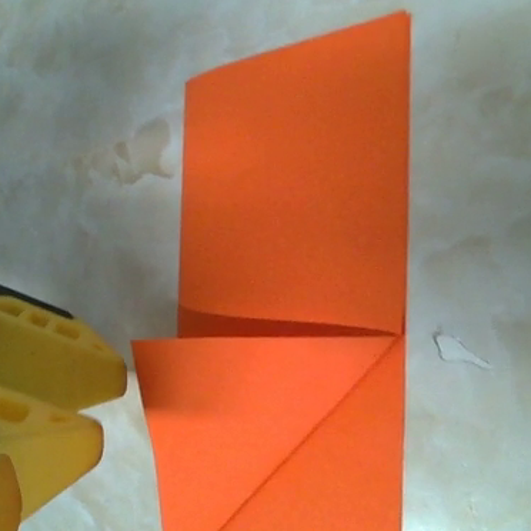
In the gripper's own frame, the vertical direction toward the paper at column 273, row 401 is down.
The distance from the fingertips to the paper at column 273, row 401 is 94 millimetres.
